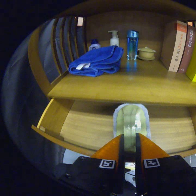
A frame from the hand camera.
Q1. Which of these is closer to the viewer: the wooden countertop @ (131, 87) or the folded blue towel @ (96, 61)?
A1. the wooden countertop

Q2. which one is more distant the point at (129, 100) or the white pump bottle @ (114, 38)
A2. the white pump bottle @ (114, 38)

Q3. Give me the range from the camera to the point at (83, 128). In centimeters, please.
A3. 30.4 centimetres

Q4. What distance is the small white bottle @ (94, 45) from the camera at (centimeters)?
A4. 39.5 centimetres

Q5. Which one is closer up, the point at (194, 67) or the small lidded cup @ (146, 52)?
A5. the point at (194, 67)

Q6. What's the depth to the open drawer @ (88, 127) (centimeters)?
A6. 30.1 centimetres

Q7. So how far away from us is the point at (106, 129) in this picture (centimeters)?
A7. 27.8 centimetres

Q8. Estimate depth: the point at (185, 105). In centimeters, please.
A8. 13.4 centimetres

